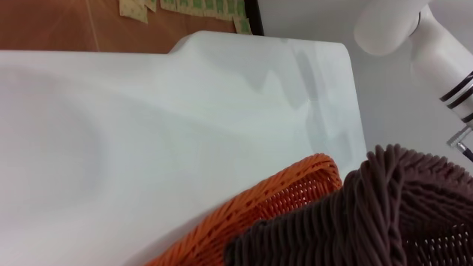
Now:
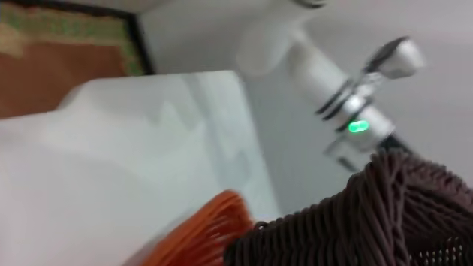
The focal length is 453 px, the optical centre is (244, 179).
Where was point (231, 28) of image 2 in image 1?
[349, 8]
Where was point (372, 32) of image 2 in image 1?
out of view
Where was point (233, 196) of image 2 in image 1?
[325, 161]
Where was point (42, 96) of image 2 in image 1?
hidden
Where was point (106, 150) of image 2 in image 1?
[207, 100]
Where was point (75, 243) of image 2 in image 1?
[167, 181]
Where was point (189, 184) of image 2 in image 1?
[281, 149]
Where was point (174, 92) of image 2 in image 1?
[280, 56]
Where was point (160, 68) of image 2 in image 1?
hidden
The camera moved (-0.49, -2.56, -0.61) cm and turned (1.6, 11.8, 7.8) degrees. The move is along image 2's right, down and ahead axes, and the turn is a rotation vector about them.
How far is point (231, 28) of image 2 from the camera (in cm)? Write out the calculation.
Same point in image 1: (349, 8)
Lens distortion: small
Without the rotation = (349, 8) rotated by (-1.6, -11.8, -7.8) degrees = (231, 20)
Parallax in y = 20 - 28 = -8 px, too small to triangulate
Depth by eye: about 159.0 cm
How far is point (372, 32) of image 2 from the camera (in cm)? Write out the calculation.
Same point in image 1: out of view, so can't triangulate
Depth by eye: about 133.2 cm
